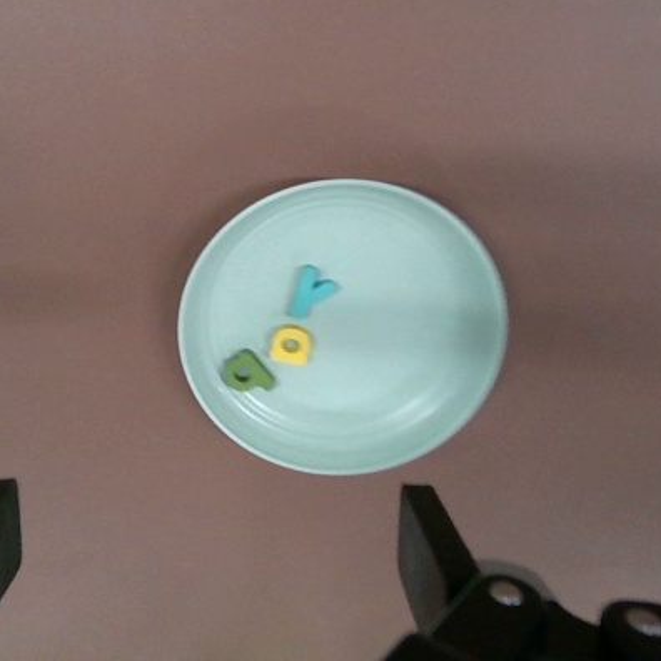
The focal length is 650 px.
Operator: What's the range from the camera to the green plate (centimeters)? Format: JSON
Robot: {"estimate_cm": 42.1}
Operator: Please check if the green plate's width goes beyond 10 cm. Format: JSON
Robot: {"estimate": true}
